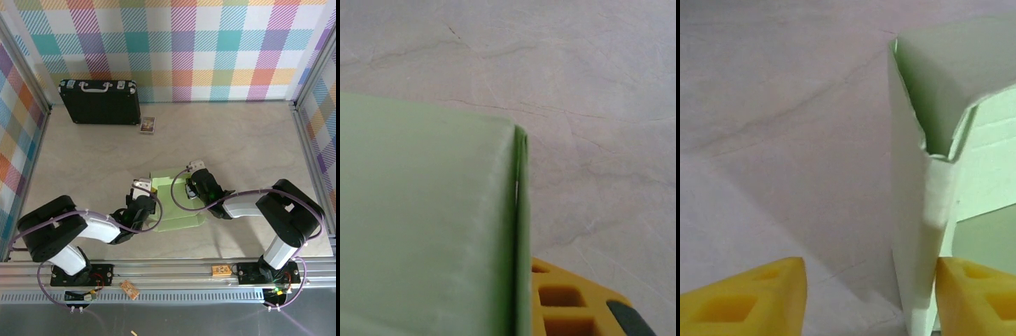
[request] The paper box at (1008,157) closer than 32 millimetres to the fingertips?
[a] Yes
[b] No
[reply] b
